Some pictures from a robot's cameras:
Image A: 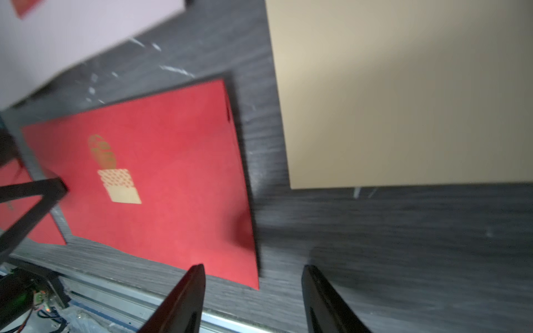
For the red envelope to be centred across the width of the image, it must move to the right.
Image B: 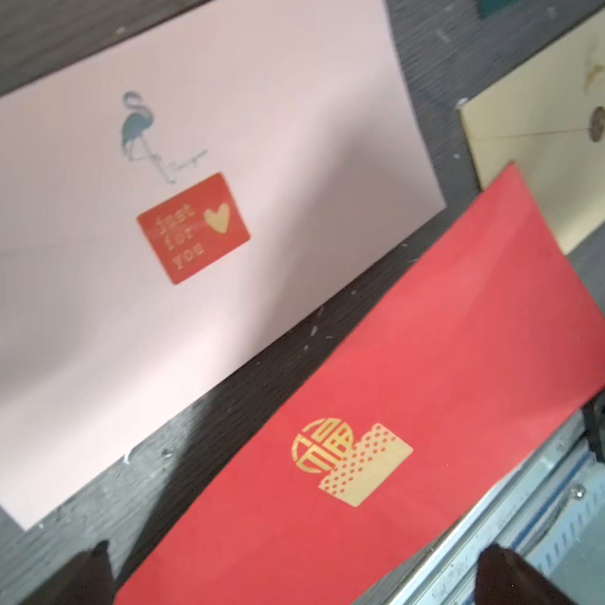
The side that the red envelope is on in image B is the right.
